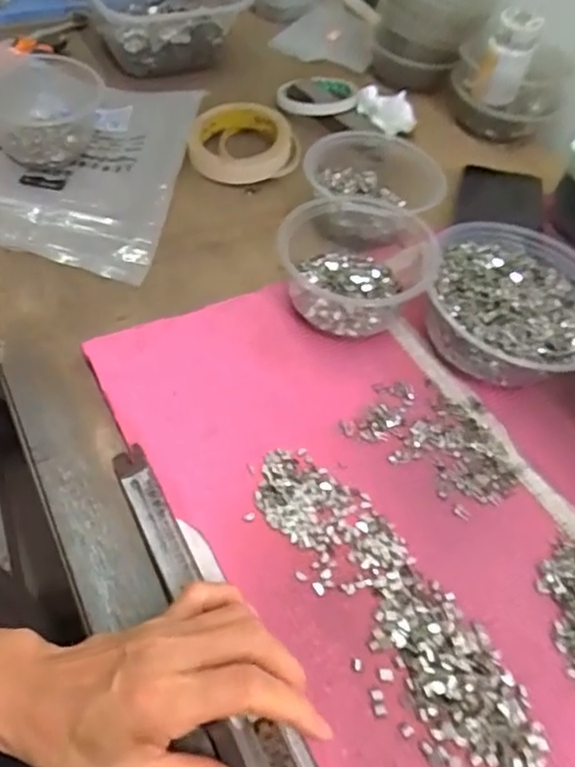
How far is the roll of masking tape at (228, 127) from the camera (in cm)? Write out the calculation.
Opposite edges: (187, 148), (299, 148)
Actual size ≈ 11.0 cm
Size in pixels = 299 - 187 = 112 px
Focal length ≈ 630 px
Distance from the camera = focal length × actual size / size in pixels = 630 × 11.0 / 112 = 61.9 cm
